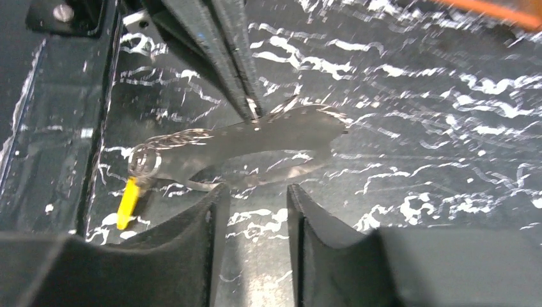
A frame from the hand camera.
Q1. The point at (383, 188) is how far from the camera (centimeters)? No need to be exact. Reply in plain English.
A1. From where the picture was taken, the point at (383, 188) is about 31 cm away.

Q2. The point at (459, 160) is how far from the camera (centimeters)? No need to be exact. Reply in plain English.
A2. From where the picture was taken, the point at (459, 160) is about 34 cm away.

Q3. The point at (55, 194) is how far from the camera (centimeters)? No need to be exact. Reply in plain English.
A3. From where the picture was taken, the point at (55, 194) is about 24 cm away.

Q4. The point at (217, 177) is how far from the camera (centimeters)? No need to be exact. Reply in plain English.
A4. From where the picture was taken, the point at (217, 177) is about 27 cm away.

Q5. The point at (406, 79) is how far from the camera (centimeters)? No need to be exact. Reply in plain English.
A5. From where the picture was taken, the point at (406, 79) is about 38 cm away.

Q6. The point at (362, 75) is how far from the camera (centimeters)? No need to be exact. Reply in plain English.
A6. From where the picture was taken, the point at (362, 75) is about 36 cm away.

